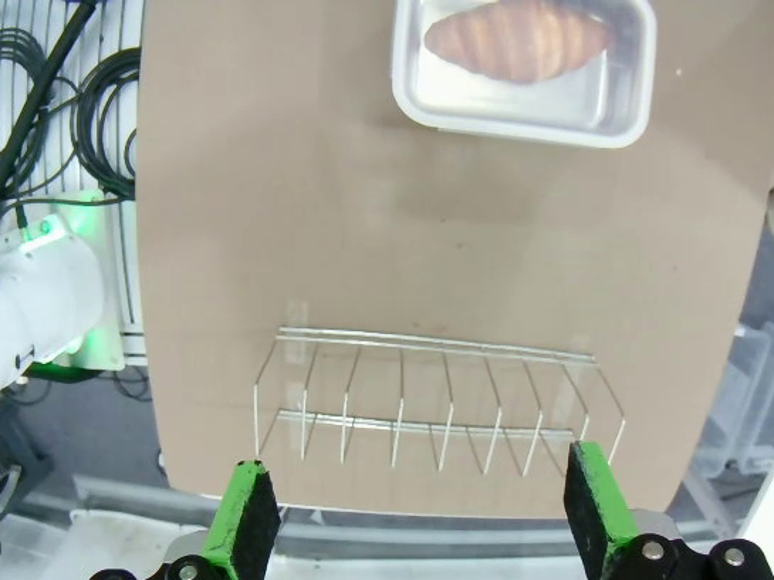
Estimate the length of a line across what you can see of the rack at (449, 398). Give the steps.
Physical size ~ 38.1 cm
Edge pixels: (255, 389), (624, 419)
Size in pixels = sqrt((624 - 255)**2 + (419 - 389)**2) = 370 px
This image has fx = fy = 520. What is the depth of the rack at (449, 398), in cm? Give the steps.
Distance = focal length * physical size / size in pixels = 520 * 38.1 / 370 = 53.5 cm
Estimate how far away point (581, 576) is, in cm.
172.5
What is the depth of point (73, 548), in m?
1.439
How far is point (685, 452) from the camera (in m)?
0.546
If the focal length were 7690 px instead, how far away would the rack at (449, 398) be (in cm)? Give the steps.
Distance = focal length * physical size / size in pixels = 7690 * 38.1 / 370 = 791.9 cm
